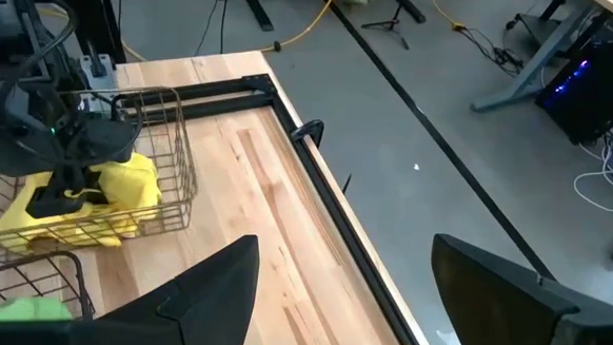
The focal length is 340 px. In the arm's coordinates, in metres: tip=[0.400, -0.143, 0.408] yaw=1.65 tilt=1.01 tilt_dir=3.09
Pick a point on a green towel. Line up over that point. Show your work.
Green towel: at (22, 309)
Where the gripper would land: below the image
Error right in the image ≈ -0.264 m
Error up in the image ≈ 0.063 m
Image right, in the arm's axes = (cos(yaw), sin(yaw)) = (cos(1.65), sin(1.65)) = (-0.079, 0.997)
Image up, in the arm's axes = (-sin(yaw), cos(yaw)) = (-0.997, -0.079)
Move = error right × image right + error up × image up = -0.264 × (-0.079, 0.997) + 0.063 × (-0.997, -0.079) = (-0.042, -0.268) m
Goal = tip + move = (0.400, -0.143) + (-0.042, -0.268) = (0.358, -0.411) m
Length of the move = √((-0.042)² + (-0.268)²) = 0.271 m
Already lined up (within 0.02 m)? 0.271 ≥ 0.02, so no
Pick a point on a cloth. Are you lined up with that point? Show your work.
Cloth: at (127, 179)
Where the gripper would land: below the image
Error right in the image ≈ -0.205 m
Error up in the image ≈ 0.229 m
Image right, in the arm's axes = (cos(yaw), sin(yaw)) = (cos(1.65), sin(1.65)) = (-0.079, 0.997)
Image up, in the arm's axes = (-sin(yaw), cos(yaw)) = (-0.997, -0.079)
Move = error right × image right + error up × image up = -0.205 × (-0.079, 0.997) + 0.229 × (-0.997, -0.079) = (-0.212, -0.222) m
Goal = tip + move = (0.400, -0.143) + (-0.212, -0.222) = (0.188, -0.365) m
Length of the move = √((-0.212)² + (-0.222)²) = 0.307 m
Lined up (within 0.02 m)? 0.307 ≥ 0.02, so no
